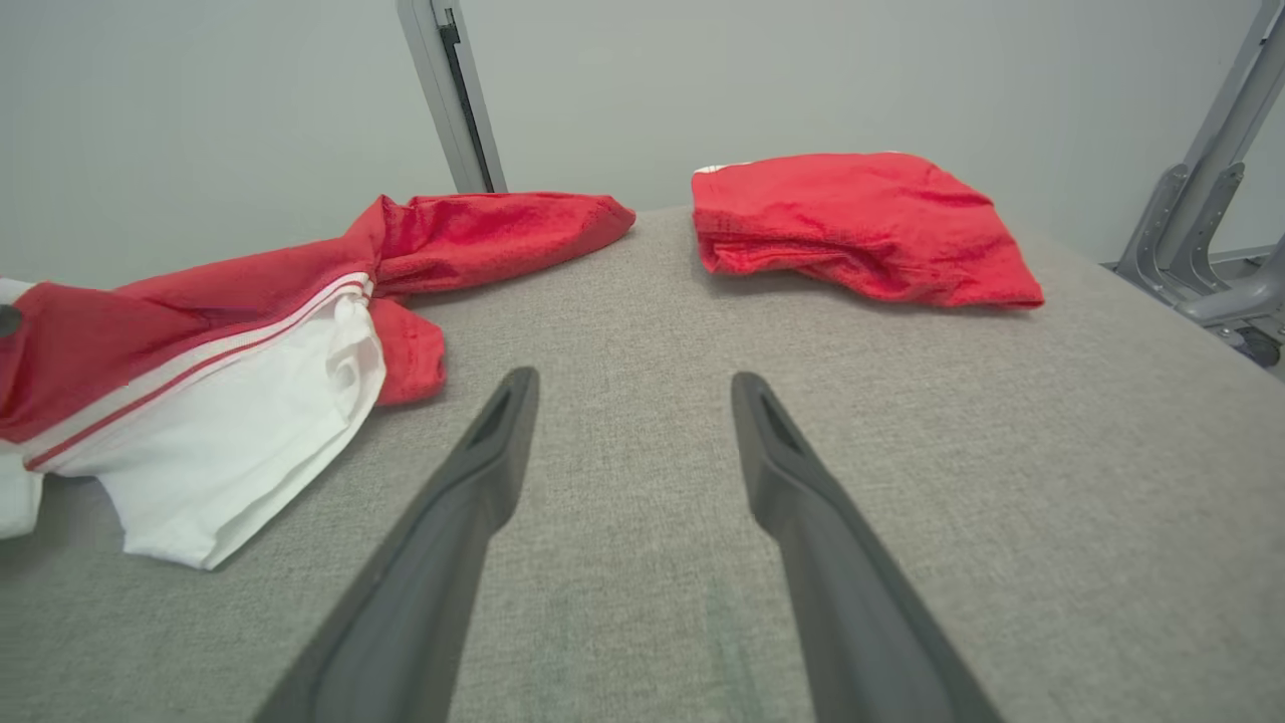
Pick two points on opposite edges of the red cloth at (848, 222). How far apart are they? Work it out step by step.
Real size ≈ 16.2 cm
Edge pixels: (695, 208), (1012, 238)
Apparent size = √((1012 - 695)² + (238 - 208)²) = 318 px
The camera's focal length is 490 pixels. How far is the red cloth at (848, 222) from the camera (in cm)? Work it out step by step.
Depth = focal length × real size / apparent size = 490 × 16.2 / 318 = 25.0 cm
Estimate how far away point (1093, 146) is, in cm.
67.3
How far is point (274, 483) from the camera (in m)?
0.179
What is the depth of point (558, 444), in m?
0.194
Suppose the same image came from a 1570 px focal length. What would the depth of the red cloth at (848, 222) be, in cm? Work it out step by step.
Depth = focal length × real size / apparent size = 1570 × 16.2 / 318 = 80.0 cm
